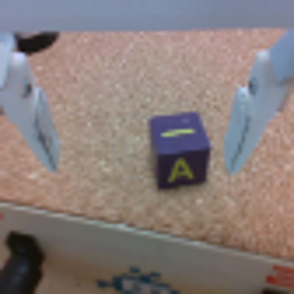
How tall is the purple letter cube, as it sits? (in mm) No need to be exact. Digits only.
37

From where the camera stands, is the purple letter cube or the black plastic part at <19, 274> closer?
purple letter cube

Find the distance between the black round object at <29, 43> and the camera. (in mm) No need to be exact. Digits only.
355

